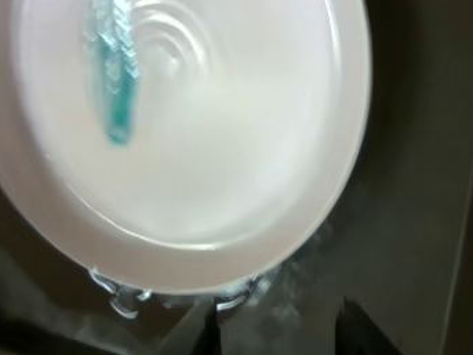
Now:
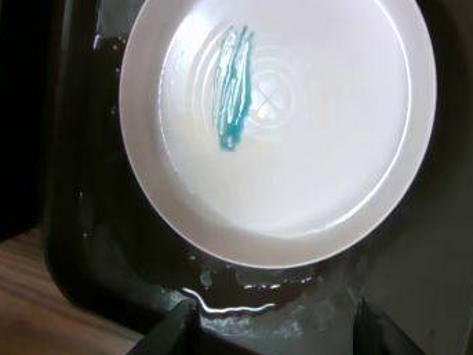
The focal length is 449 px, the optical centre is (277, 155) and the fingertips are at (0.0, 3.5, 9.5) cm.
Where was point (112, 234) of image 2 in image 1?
[10, 254]
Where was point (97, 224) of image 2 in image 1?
out of view
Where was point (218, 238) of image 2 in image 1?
[128, 258]
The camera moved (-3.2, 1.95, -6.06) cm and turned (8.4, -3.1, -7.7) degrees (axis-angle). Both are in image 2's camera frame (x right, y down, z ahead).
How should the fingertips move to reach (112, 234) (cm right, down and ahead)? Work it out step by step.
Same point in image 1: (10, 254)
Lens distortion: small
Corrected for the turn = (10, 254) rotated by (-8.4, 3.1, 7.7) degrees = (17, 285)
Shift in x = 17 − 112 = -95 px
Pixels from centre = 17 − 277 = -260 px
Depth = (focal length × move right − pixels from centre × move ahead) ÷ shift = (449 × (-3.2) − (-260) × (-6.06)) ÷ (-95) = (-1436.8 − 1575.6) ÷ (-95) = -3012.4 ÷ (-95) = 31.7 cm
Right of the camera = (x − centre x) × depth ÷ focal length = (112 − 277) × 31.7 ÷ 449 = -11.6 cm
Down from the camera = (y − centre y) × depth ÷ focal length = (234 − 155) × 31.7 ÷ 449 = 5.6 cm
From the fingertips = (right, down, depth) − fingertips = (-11.6, 5.6, 31.7) − (0.0, 3.5, 9.5) = (-11.6, 2.1, 22.2) cm
Between the fingers? no
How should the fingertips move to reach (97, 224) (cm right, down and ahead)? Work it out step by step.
Same point in image 1: out of view, so can't triangulate
Depth by eye ≈ 32.0 cm
Right of the camera = (x − centre x) × depth ÷ focal length = (97 − 277) × 32.0 ÷ 449 = -12.8 cm
Down from the camera = (y − centre y) × depth ÷ focal length = (224 − 155) × 32.0 ÷ 449 = 4.9 cm
From the fingertips = (right, down, depth) − fingertips = (-12.8, 4.9, 32.0) − (0.0, 3.5, 9.5) = (-12.8, 1.4, 22.5) cm
Between the fingers? no
